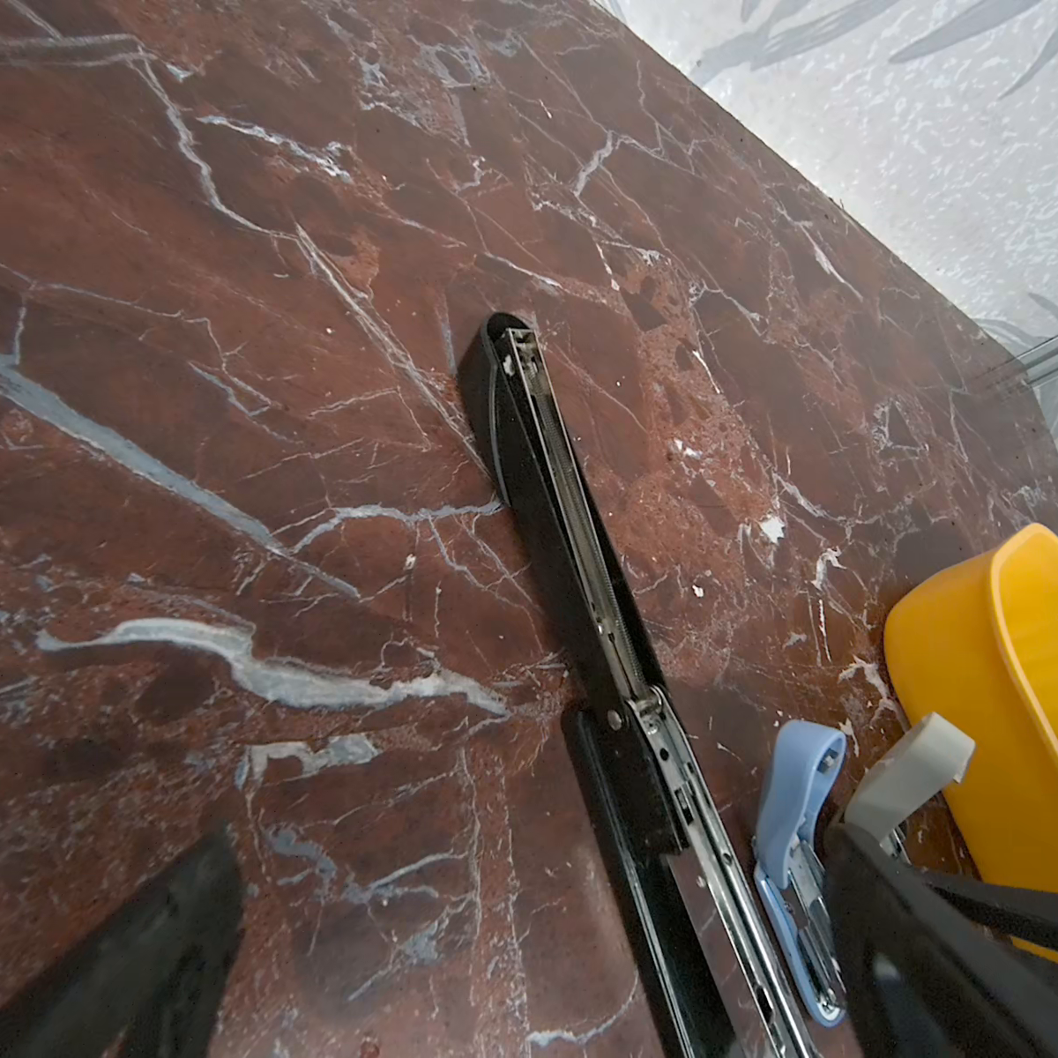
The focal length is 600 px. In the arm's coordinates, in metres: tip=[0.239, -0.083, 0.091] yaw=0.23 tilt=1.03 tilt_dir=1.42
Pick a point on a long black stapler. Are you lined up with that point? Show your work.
Long black stapler: at (571, 549)
Spot straight below the gripper: (353, 858)
Error right in the picture ≈ 0.057 m
Error up in the picture ≈ 0.088 m
Picture right, in the arm's axes = (cos(yaw), sin(yaw)) = (cos(0.23), sin(0.23)) = (0.974, 0.228)
Picture up, in the arm's axes = (-sin(yaw), cos(yaw)) = (-0.228, 0.974)
Move = error right × picture right + error up × picture up = 0.057 × (0.974, 0.228) + 0.088 × (-0.228, 0.974) = (0.035, 0.099) m
New position = tip + move = (0.239, -0.083) + (0.035, 0.099) = (0.274, 0.016) m
Length of the move = √(0.035² + 0.099²) = 0.105 m
Lined up (within 0.02 m)? 0.105 ≥ 0.02, so no
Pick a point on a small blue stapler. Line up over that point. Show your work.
Small blue stapler: at (796, 825)
Spot straight below the gripper: (353, 858)
Error right in the picture ≈ 0.151 m
Error up in the picture ≈ 0.007 m
Picture right, in the arm's axes = (cos(yaw), sin(yaw)) = (cos(0.23), sin(0.23)) = (0.974, 0.228)
Picture up, in the arm's axes = (-sin(yaw), cos(yaw)) = (-0.228, 0.974)
Move = error right × picture right + error up × picture up = 0.151 × (0.974, 0.228) + 0.007 × (-0.228, 0.974) = (0.145, 0.041) m
New position = tip + move = (0.239, -0.083) + (0.145, 0.041) = (0.384, -0.042) m
Length of the move = √(0.145² + 0.041²) = 0.151 m
Lined up before the move (within 0.02 m)? 0.151 ≥ 0.02, so no
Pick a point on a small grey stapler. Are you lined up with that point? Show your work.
Small grey stapler: at (911, 765)
Spot straight below the gripper: (353, 858)
Error right in the picture ≈ 0.189 m
Error up in the picture ≈ 0.026 m
Picture right, in the arm's axes = (cos(yaw), sin(yaw)) = (cos(0.23), sin(0.23)) = (0.974, 0.228)
Picture up, in the arm's axes = (-sin(yaw), cos(yaw)) = (-0.228, 0.974)
Move = error right × picture right + error up × picture up = 0.189 × (0.974, 0.228) + 0.026 × (-0.228, 0.974) = (0.178, 0.068) m
New position = tip + move = (0.239, -0.083) + (0.178, 0.068) = (0.417, -0.015) m
Length of the move = √(0.178² + 0.068²) = 0.191 m
Lined up (within 0.02 m)? 0.191 ≥ 0.02, so no
